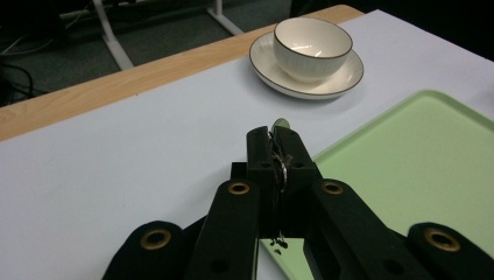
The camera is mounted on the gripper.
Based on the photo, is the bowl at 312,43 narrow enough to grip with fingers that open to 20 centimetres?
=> Yes.
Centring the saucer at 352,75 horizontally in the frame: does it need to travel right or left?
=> left
